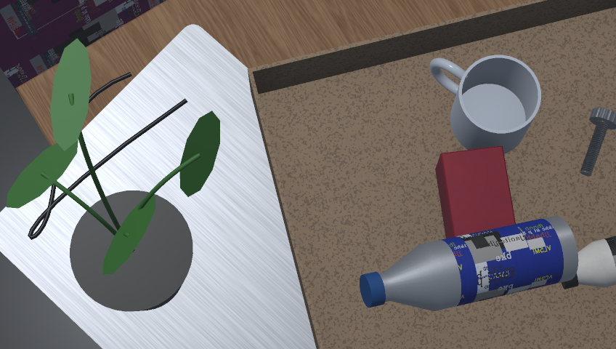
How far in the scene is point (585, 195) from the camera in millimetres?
1336

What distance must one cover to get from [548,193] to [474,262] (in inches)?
7.06

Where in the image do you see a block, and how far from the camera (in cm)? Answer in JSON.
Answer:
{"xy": [473, 190], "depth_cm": 127.4}

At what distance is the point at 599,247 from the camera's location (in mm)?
1278

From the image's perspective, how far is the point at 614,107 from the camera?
135.9 centimetres

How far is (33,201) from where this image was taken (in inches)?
52.76

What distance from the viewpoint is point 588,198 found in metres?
1.336

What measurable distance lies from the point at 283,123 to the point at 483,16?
0.737ft

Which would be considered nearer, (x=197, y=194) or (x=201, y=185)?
(x=201, y=185)

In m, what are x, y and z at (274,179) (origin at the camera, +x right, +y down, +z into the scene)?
(-0.032, 0.005, 1.294)

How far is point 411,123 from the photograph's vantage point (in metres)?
1.356

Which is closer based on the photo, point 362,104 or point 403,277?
point 403,277

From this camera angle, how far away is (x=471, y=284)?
1194mm

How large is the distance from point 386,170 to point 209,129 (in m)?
0.310

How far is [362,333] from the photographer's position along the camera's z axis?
1.303 m

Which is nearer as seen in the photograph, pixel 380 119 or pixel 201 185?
pixel 201 185

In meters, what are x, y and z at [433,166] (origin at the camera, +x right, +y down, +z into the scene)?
(0.125, -0.008, 1.344)

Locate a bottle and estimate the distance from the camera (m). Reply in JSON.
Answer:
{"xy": [477, 266], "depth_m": 1.195}

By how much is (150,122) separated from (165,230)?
0.555 feet
